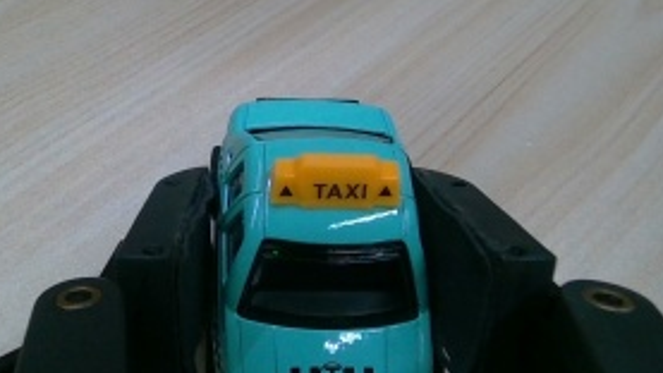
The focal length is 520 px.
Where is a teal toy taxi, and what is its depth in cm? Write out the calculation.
Position in the image: (321, 295)
Edge pixels: (219, 276), (422, 276)
Apparent size = 422 - 219 = 203 px
Physical size: about 3.2 cm
Depth = focal length * physical size / apparent size = 520 * 3.2 / 203 = 8.2 cm
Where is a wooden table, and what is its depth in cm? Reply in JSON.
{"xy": [1, 56], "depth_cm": 13.9}
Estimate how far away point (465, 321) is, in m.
0.075
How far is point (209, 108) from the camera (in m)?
0.132
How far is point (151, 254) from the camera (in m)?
0.072
